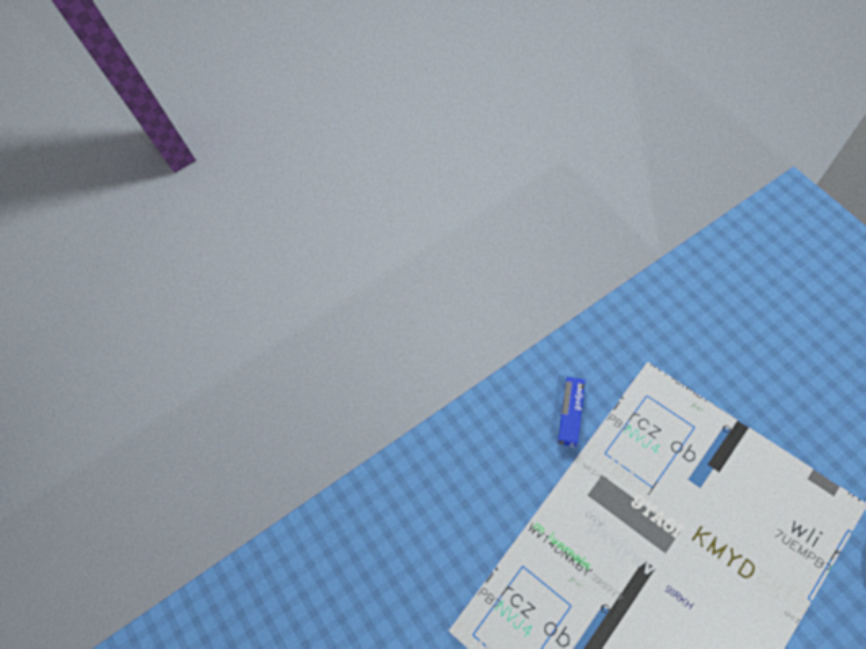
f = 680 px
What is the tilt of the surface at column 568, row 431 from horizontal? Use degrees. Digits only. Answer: 0
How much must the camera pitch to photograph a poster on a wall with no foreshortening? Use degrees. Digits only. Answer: 65
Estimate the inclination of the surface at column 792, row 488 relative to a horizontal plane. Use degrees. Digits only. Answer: 0
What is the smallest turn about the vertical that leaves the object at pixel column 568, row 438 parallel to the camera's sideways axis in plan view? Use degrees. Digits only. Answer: 79
